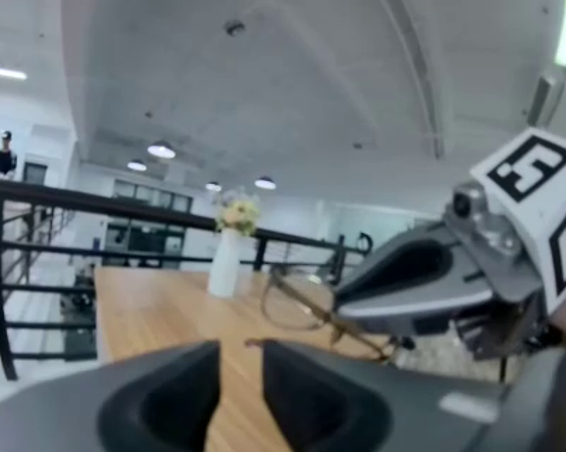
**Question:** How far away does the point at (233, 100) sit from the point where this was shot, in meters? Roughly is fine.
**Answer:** Approximately 3.72 m.

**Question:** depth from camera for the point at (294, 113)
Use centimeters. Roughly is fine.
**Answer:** Roughly 412 cm from the viewpoint.

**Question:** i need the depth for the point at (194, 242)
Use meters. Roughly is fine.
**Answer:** That's 6.85 m.

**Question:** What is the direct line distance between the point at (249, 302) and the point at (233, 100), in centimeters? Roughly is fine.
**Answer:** Estimated: 414 cm.

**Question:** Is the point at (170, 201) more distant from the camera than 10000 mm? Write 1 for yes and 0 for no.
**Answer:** 0

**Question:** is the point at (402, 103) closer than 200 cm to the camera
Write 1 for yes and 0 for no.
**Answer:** 0

